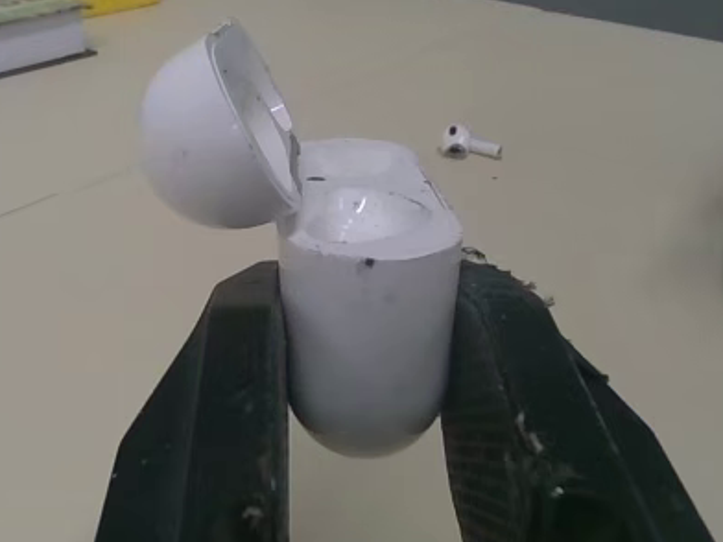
**Give me the depth of the white earbud case at [360, 308]. Tell me briefly.**
Estimated at 75 mm.

**What's the depth to the point at [533, 297]? Answer in a sentence.**
The camera is 80 mm from the point at [533, 297].

**Camera distance of the point at [172, 174]? Tell me briefly.**
Estimated at 76 mm.

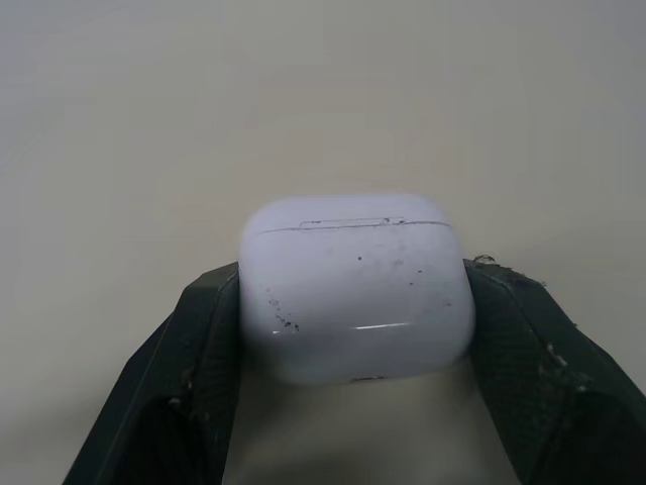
**Give me the depth of the white earbud case at [355, 288]. Tell me briefly.**
Estimated at 78 mm.

**What's the depth to the point at [339, 218]? Answer in a sentence.**
The camera is 86 mm from the point at [339, 218].

**Camera distance of the point at [528, 349]? Tell me briefly.**
Estimated at 66 mm.

